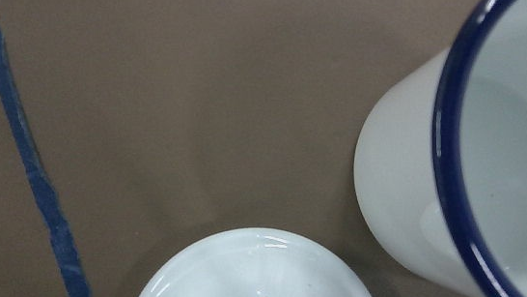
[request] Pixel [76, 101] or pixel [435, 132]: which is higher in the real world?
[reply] pixel [435, 132]
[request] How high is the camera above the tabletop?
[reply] 0.20 m
